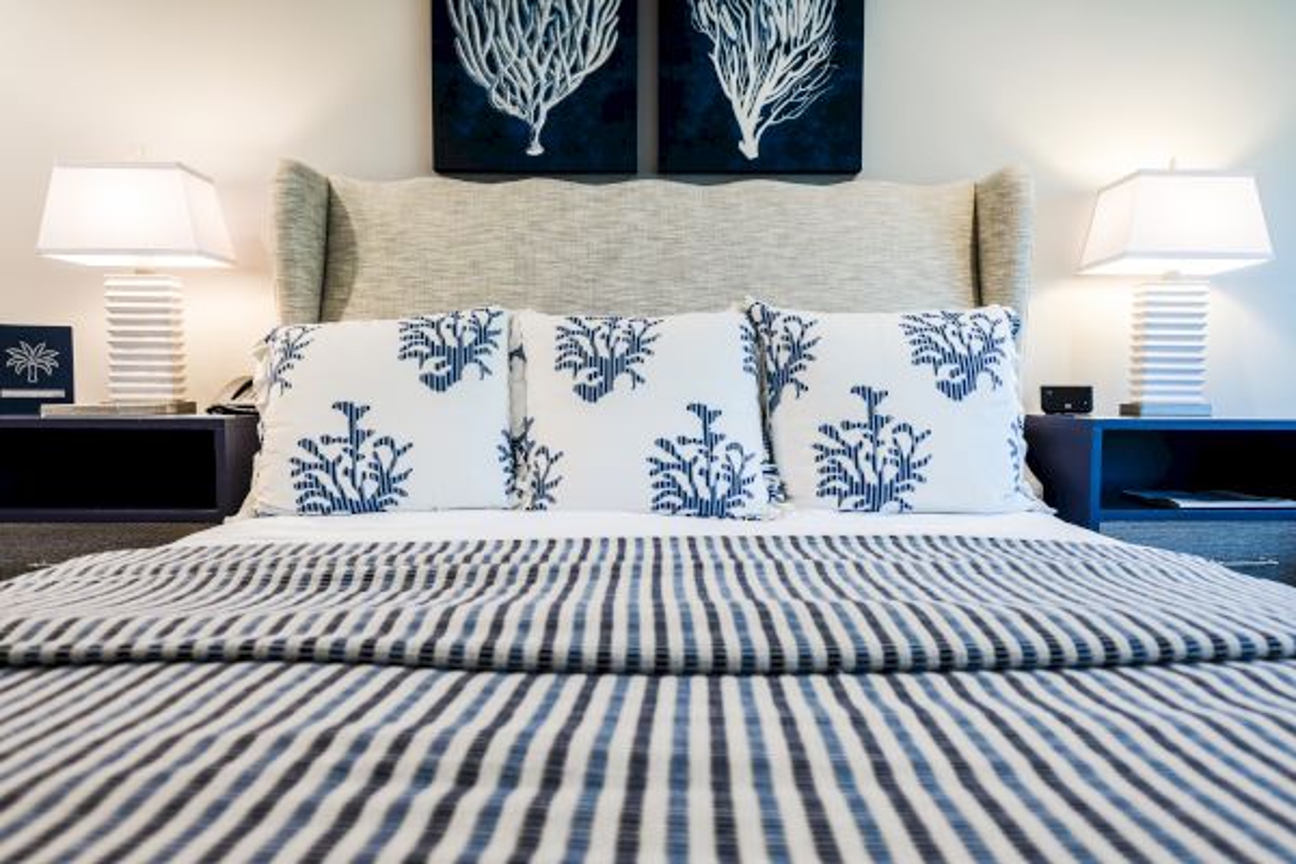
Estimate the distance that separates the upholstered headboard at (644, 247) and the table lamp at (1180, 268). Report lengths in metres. They're about 1.57 meters apart.
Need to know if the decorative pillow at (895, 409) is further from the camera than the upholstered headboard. no
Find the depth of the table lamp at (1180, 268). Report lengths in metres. 3.09 meters.
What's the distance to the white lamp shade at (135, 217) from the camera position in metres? About 2.78 meters from the camera.
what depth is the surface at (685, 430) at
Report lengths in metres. Roughly 2.41 meters.
